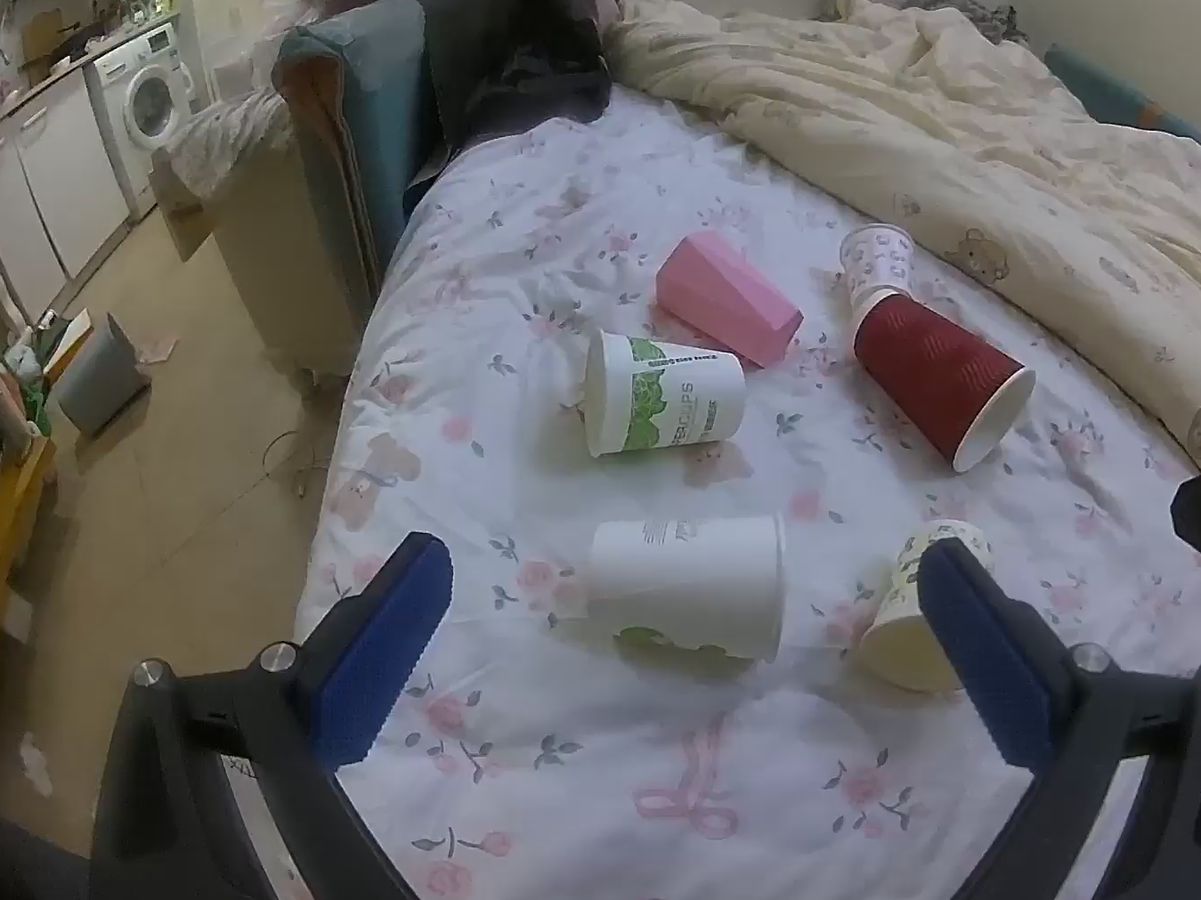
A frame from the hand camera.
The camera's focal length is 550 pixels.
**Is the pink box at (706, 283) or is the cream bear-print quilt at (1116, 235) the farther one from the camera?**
the cream bear-print quilt

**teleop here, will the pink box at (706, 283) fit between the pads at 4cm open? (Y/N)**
N

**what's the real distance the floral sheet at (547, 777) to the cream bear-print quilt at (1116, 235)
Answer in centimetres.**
73.2cm

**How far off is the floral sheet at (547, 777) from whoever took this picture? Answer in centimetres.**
19.1cm

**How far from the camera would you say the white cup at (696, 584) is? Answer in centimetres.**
21.1cm

